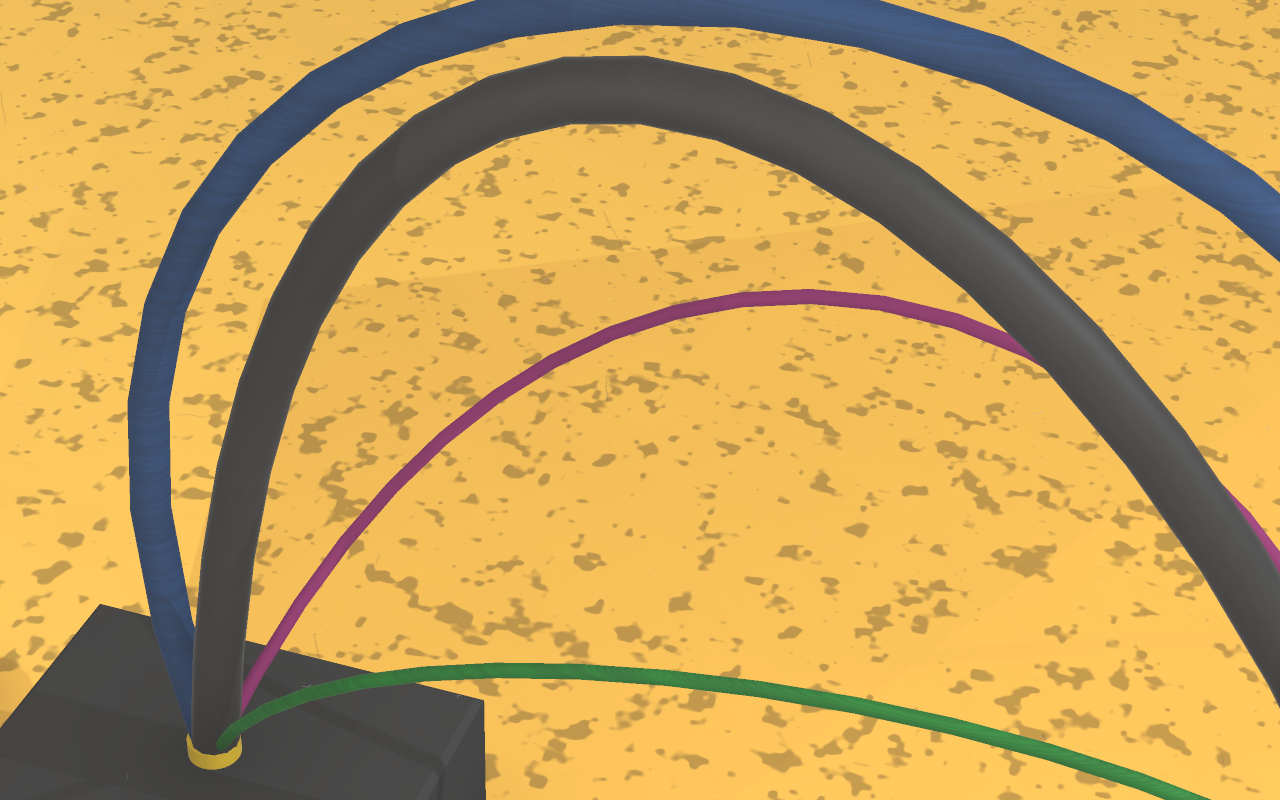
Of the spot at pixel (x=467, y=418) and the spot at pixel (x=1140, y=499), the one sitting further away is the spot at pixel (x=1140, y=499).
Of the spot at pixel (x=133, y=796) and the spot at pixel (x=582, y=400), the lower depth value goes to the spot at pixel (x=133, y=796).
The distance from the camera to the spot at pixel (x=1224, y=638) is 79.0 cm.
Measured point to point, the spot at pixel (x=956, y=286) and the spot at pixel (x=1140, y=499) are 14.4 cm apart.
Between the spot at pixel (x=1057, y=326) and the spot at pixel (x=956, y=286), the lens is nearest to the spot at pixel (x=1057, y=326).
